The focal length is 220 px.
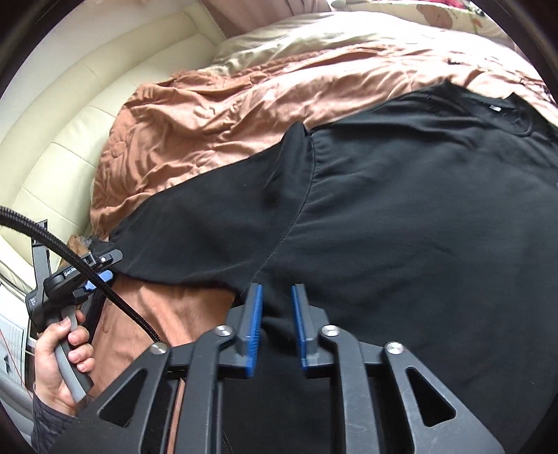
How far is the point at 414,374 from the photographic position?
2.16 inches

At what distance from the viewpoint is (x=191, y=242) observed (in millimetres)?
287

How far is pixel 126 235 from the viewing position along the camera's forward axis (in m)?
0.375

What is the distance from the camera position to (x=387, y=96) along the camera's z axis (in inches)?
11.51

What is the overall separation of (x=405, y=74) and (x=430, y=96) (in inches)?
6.00

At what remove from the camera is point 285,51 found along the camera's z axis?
54.1 cm

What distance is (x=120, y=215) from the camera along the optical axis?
478 millimetres

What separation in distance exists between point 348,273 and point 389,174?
5.22 inches

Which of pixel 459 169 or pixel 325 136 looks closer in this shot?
pixel 459 169

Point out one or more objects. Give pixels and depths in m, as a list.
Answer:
- black shirt [400, 217]: 0.190 m

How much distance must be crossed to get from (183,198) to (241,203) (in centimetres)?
13.3

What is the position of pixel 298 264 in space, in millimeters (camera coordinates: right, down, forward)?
(20, 26, 207)

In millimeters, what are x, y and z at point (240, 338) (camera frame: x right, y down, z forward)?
(-14, 39, 78)

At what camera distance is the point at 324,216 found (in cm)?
22.7

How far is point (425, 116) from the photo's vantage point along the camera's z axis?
234mm

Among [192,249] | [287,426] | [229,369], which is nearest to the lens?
[229,369]

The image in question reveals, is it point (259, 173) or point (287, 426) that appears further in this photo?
point (259, 173)

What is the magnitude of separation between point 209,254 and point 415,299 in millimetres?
227
